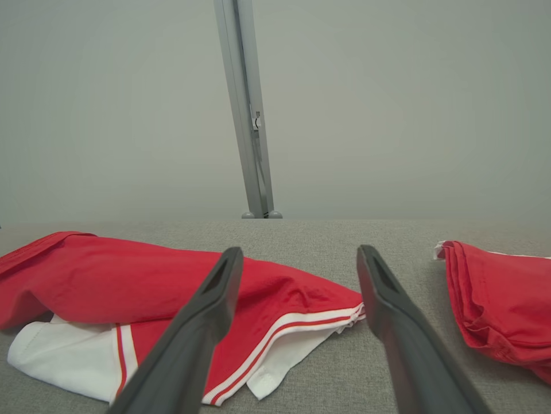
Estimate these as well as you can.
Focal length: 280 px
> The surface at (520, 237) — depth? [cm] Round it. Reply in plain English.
Seen from the camera, the surface at (520, 237) lies at a depth of 38 cm.
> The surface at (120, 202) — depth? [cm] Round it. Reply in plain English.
Seen from the camera, the surface at (120, 202) lies at a depth of 88 cm.
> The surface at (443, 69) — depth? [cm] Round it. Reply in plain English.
Seen from the camera, the surface at (443, 69) lies at a depth of 57 cm.
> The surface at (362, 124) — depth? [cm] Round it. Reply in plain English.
Seen from the camera, the surface at (362, 124) lies at a depth of 65 cm.
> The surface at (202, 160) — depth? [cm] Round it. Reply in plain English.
Seen from the camera, the surface at (202, 160) lies at a depth of 77 cm.
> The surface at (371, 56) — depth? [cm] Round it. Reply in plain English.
Seen from the camera, the surface at (371, 56) lies at a depth of 59 cm.
